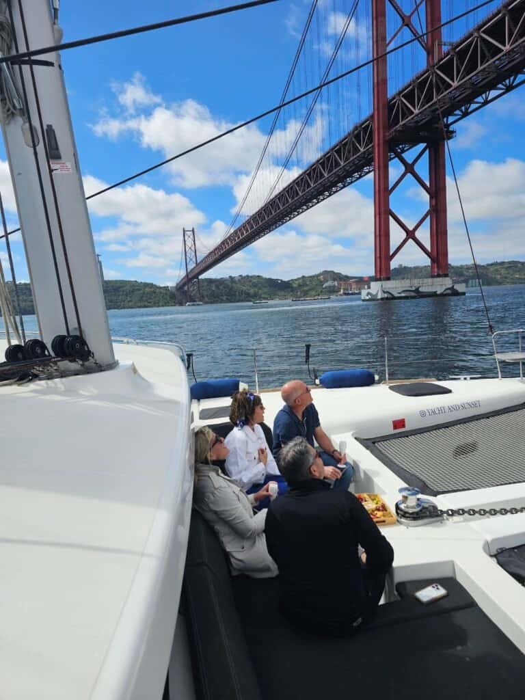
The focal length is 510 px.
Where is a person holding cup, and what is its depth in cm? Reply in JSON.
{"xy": [231, 508], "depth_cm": 257.7}
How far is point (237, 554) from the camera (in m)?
2.644
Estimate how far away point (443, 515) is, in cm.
314.6
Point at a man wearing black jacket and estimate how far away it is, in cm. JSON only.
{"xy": [323, 548], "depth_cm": 219.8}
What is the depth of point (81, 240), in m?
2.891
